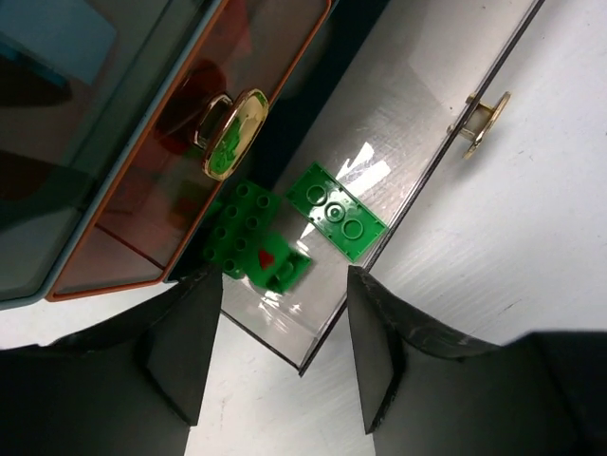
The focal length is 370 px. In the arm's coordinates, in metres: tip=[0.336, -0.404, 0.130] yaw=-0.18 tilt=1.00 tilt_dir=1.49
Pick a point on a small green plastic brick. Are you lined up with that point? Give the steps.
Small green plastic brick: pixel (319, 197)
Going straight down, the gripper lands at: (314, 273)
Gap right in the picture ≈ 0.005 m
Gap up in the picture ≈ 0.050 m
Picture right, in the arm's axes = (cos(yaw), sin(yaw)) = (cos(-0.18), sin(-0.18)) = (0.984, -0.179)
Picture up, in the arm's axes = (-sin(yaw), cos(yaw)) = (0.179, 0.984)
Move = gap right · picture right + gap up · picture up = 0.005 · (0.984, -0.179) + 0.050 · (0.179, 0.984) = (0.014, 0.048) m
New position = tip + move = (0.336, -0.404) + (0.014, 0.048) = (0.350, -0.356) m
Length of the move = √(0.014² + 0.048²) = 0.050 m
Lined up (within 0.02 m)? 0.050 ≥ 0.02, so no
